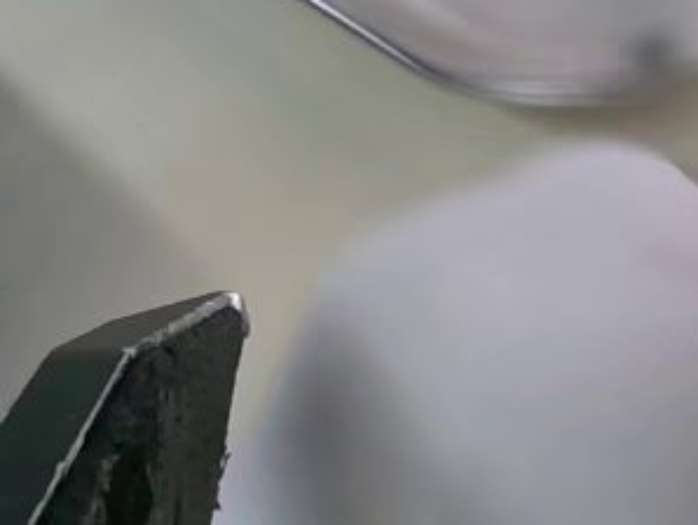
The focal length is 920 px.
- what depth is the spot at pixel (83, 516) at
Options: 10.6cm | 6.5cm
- 6.5cm
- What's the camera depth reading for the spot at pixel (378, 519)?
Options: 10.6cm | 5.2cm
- 10.6cm
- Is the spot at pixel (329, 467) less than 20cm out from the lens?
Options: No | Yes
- Yes
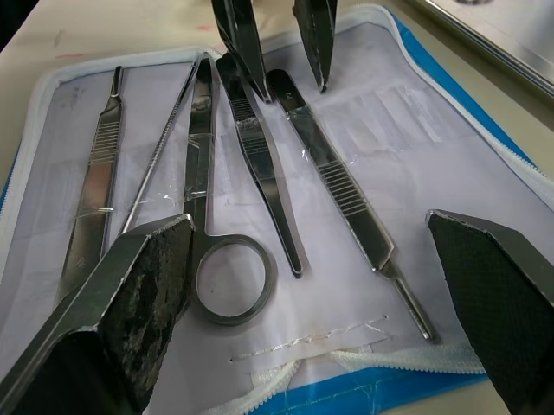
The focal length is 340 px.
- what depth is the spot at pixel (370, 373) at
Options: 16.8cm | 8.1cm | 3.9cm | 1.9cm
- 8.1cm
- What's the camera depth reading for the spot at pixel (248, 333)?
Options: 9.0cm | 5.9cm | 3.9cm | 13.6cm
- 9.0cm
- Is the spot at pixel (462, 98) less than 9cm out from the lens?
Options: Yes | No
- No
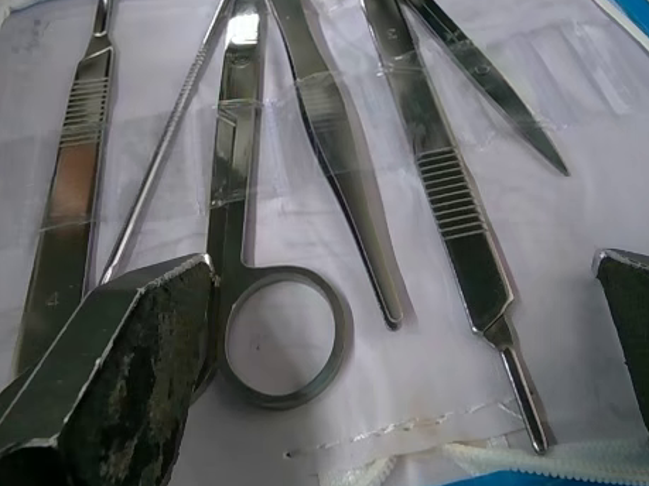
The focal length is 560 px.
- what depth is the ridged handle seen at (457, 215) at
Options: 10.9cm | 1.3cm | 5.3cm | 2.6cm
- 10.9cm
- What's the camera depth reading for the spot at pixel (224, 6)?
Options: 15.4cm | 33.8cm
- 15.4cm
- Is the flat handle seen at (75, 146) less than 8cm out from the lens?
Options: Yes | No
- No
